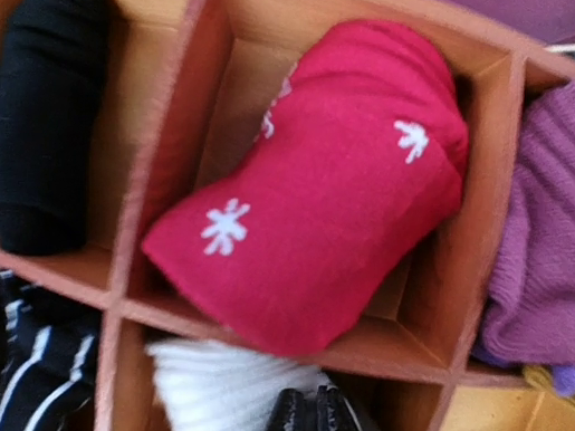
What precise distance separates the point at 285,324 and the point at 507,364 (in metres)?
0.064

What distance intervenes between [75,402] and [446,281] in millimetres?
113

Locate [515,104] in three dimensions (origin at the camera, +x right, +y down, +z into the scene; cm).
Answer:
(5.7, -2.8, 8.1)

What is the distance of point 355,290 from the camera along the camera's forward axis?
84mm

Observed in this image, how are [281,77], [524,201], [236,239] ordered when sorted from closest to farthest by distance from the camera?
[236,239]
[524,201]
[281,77]

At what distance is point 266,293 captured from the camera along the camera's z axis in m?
0.065

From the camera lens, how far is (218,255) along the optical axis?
6.6cm

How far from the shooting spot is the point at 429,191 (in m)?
0.085

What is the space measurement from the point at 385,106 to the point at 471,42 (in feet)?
0.113

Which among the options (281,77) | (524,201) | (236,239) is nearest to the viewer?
(236,239)

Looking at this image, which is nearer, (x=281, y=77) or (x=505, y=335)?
(x=505, y=335)

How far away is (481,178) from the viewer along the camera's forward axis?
8.9 cm

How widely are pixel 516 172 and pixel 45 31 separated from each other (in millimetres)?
143

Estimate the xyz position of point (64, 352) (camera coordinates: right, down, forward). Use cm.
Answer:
(-5.8, 3.6, 8.3)

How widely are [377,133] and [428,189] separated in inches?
0.79

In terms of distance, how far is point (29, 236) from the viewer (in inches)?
3.24

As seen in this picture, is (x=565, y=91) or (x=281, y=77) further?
(x=281, y=77)

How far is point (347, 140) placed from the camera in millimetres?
74

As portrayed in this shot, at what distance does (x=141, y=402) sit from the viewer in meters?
0.109

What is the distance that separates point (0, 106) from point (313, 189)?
0.088m

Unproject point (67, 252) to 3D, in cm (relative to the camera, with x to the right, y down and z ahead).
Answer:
(-6.4, 1.1, 9.8)

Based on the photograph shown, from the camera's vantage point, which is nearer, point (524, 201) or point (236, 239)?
point (236, 239)

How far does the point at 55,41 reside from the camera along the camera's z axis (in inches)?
3.58
